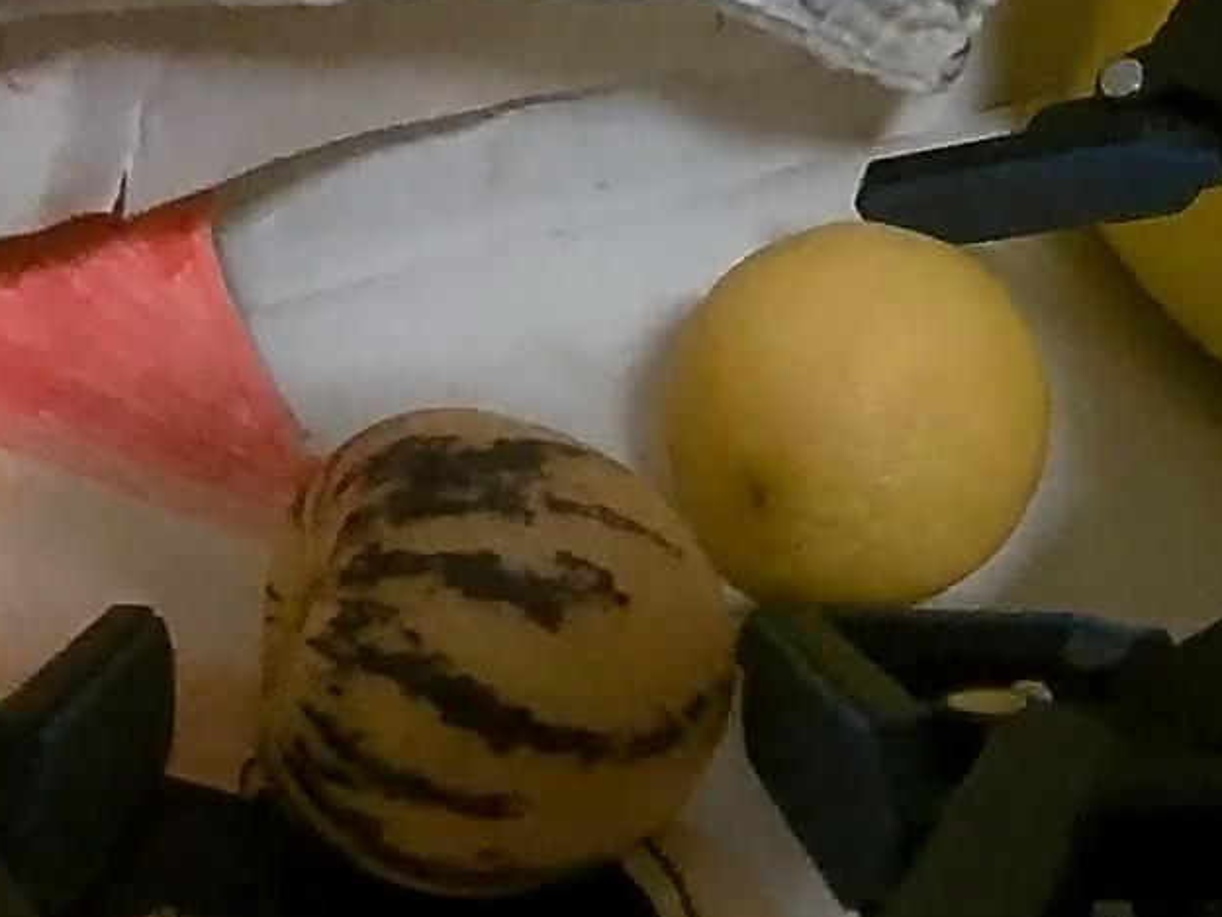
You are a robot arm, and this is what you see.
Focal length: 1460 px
1. Explaining to a person looking back at the camera: is the striped melon on their left or right relative to the plain yellow round fruit seen at (x=854, y=388)?
[a] left
[b] right
[b] right
2. If you number the objects in this photo along a horizontal line so that the plain yellow round fruit seen at (x=854, y=388) gets a larger number than the striped melon, do you start counting from the left or right?
[a] left
[b] right
[a] left
